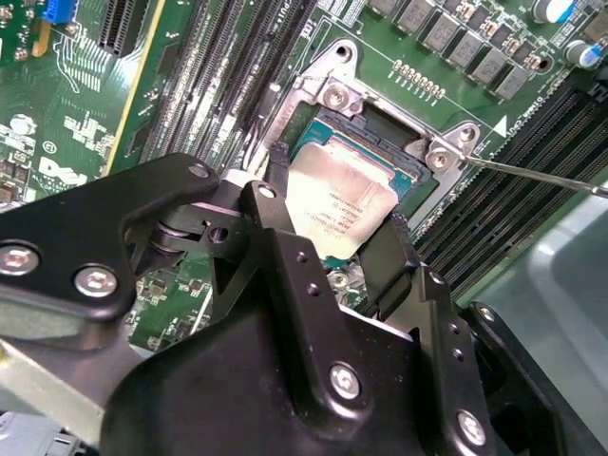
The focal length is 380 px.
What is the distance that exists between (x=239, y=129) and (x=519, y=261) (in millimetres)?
139

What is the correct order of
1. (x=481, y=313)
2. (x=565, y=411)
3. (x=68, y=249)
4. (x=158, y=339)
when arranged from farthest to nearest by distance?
(x=158, y=339) > (x=481, y=313) > (x=565, y=411) > (x=68, y=249)

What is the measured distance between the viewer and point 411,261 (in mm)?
125

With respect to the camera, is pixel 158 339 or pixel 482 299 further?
pixel 158 339

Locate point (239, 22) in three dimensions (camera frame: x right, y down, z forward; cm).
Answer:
(-2.0, -6.6, 12.2)

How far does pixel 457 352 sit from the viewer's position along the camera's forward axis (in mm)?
85

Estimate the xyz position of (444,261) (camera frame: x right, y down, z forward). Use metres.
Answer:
(0.066, 0.017, 0.174)

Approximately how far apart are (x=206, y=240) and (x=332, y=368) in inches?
2.14

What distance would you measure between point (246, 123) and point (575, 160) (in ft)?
0.419

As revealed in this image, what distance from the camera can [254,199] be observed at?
103mm

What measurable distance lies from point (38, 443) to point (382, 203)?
23.3 cm

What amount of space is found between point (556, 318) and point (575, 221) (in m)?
0.043

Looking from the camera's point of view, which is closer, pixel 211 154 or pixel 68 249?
pixel 68 249

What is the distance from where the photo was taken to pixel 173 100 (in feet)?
0.442

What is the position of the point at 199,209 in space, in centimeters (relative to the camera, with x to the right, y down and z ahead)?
(-2.6, -0.4, 9.8)

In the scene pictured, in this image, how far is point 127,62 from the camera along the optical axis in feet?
0.431

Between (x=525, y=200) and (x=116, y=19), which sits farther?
(x=525, y=200)

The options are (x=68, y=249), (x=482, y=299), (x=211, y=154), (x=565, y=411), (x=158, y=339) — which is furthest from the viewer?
(x=158, y=339)

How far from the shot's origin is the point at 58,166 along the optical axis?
15.4 cm

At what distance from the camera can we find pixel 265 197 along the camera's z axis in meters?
0.107

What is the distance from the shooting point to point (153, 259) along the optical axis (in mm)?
98

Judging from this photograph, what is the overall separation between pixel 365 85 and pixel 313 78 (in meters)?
0.018

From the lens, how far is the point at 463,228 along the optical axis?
165mm
